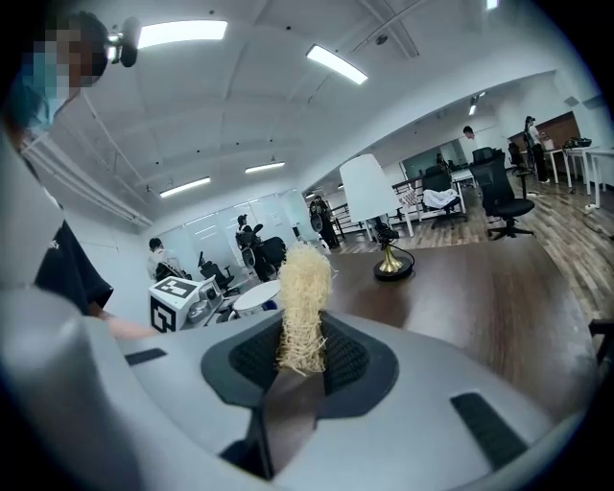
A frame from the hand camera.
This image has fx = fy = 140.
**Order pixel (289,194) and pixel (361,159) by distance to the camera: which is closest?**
pixel (361,159)

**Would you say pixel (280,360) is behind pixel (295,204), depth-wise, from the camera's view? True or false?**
False

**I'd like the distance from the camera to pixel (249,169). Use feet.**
12.1

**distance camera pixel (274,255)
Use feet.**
5.7

